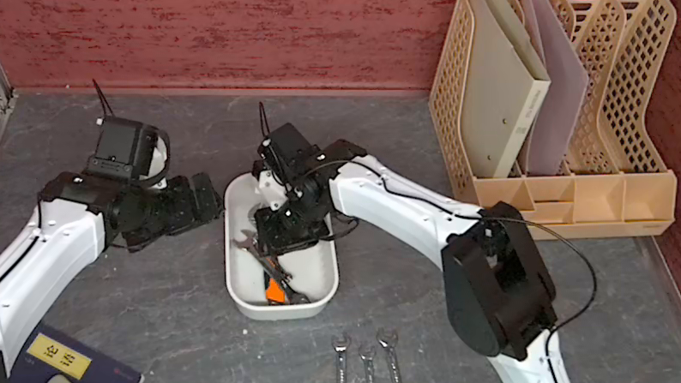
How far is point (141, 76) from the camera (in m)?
1.242
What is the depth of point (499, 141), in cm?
92.9
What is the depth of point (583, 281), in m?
0.980
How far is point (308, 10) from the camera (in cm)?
111.3
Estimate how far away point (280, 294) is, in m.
0.948
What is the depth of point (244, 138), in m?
1.163
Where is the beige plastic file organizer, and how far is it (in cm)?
(613, 177), 99.7 cm
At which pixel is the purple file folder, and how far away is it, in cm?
(550, 141), 100.8 cm
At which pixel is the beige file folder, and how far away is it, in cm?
(506, 95), 86.5 cm
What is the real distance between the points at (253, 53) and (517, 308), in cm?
73.7
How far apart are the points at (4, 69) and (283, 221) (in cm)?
70.3
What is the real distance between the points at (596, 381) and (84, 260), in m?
0.735
